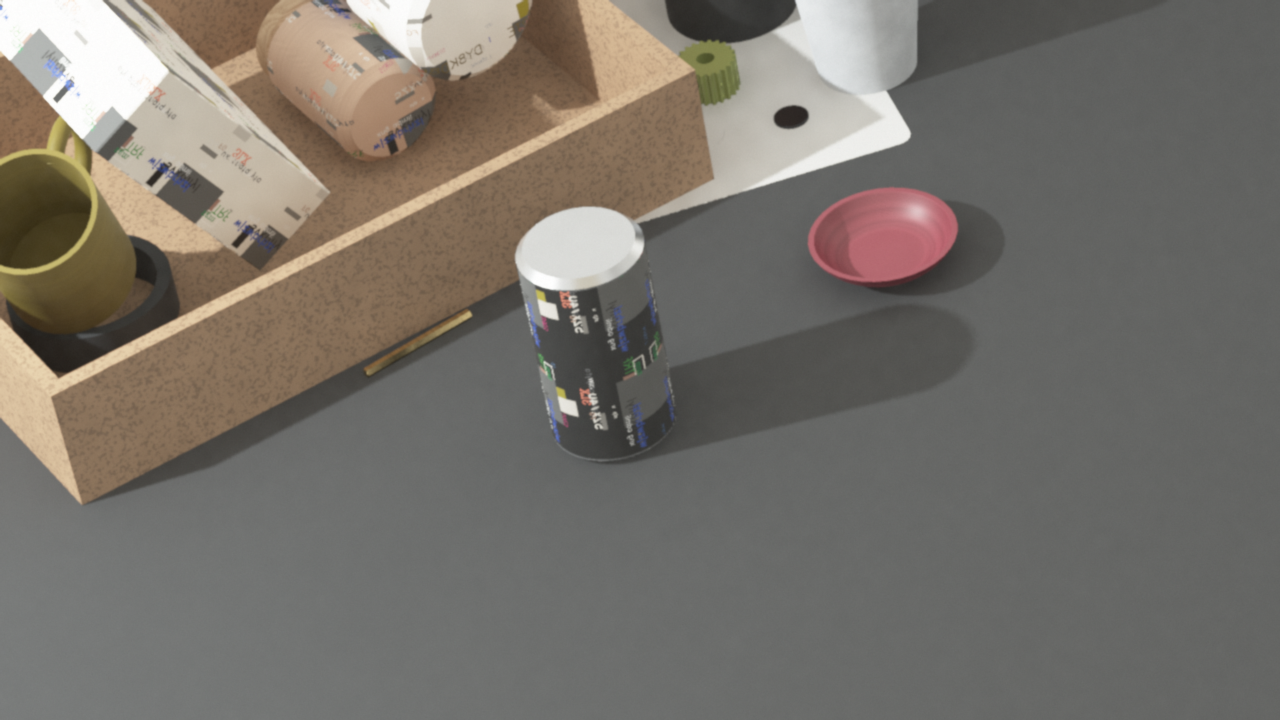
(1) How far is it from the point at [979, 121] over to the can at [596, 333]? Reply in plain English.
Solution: About 34 centimeters.
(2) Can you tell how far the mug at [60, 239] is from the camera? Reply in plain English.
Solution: It's 277 centimeters away.
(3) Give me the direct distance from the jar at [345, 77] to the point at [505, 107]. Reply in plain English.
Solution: My estimate is 11 centimeters.
